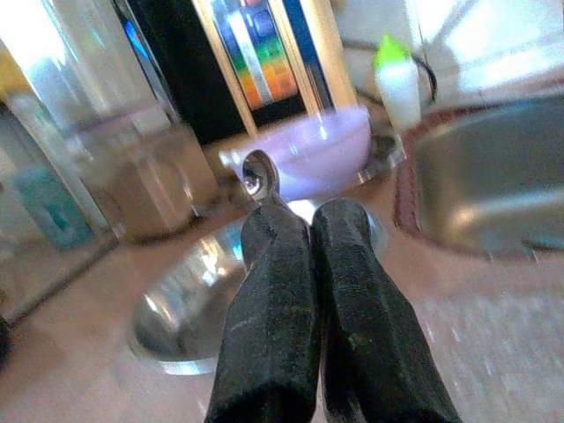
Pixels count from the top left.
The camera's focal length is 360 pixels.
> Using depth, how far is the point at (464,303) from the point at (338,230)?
about 11.7 cm
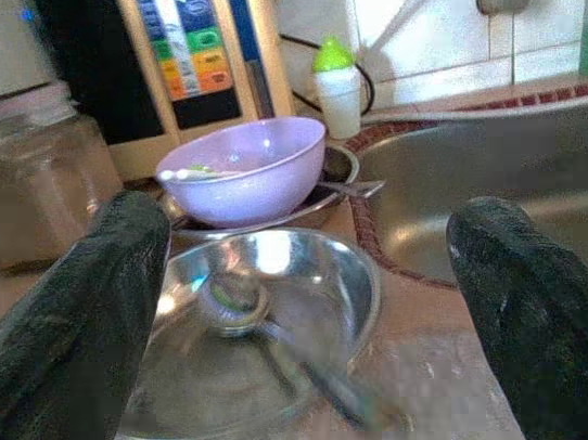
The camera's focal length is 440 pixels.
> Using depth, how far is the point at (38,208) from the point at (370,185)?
about 26.4 cm
